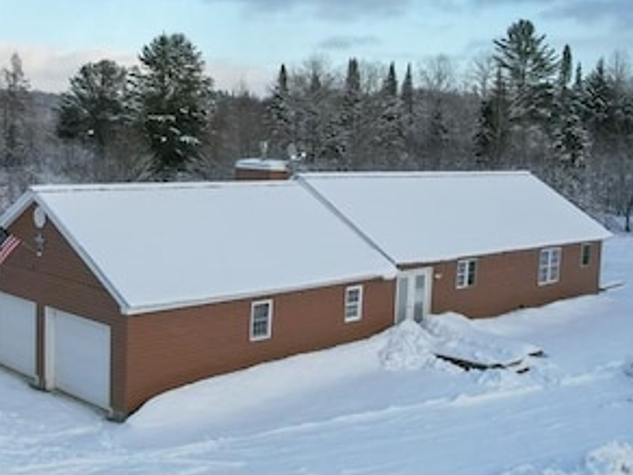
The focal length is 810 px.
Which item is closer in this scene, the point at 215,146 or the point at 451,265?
the point at 451,265

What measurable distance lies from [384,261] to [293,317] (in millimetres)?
3411

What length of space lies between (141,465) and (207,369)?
3.76 metres

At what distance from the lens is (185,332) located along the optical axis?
15.7 m

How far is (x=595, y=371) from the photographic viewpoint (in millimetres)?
18241

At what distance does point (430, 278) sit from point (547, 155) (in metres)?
35.5

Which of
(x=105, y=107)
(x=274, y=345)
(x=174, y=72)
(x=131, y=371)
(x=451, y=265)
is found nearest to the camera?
(x=131, y=371)

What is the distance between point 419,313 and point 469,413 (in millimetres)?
6796

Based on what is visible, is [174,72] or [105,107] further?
[105,107]

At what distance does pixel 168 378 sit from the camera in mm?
15554

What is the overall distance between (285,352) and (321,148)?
40.9 m

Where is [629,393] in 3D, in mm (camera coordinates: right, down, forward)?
(6038, 3023, 16599)

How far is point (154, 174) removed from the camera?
50896 millimetres

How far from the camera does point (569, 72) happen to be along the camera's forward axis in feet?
248

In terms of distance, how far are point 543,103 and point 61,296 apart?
1979 inches

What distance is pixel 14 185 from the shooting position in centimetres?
5006

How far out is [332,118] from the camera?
2354 inches

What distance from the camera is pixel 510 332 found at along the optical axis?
22599 mm

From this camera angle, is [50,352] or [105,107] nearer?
[50,352]

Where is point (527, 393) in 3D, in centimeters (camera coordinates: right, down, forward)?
(411, 306, 1658)

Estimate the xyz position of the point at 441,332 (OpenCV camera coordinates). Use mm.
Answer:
(3040, 2353, 20605)

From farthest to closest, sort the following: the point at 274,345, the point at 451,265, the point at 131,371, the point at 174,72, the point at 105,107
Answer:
the point at 105,107, the point at 174,72, the point at 451,265, the point at 274,345, the point at 131,371

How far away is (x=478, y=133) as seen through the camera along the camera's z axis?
2332 inches
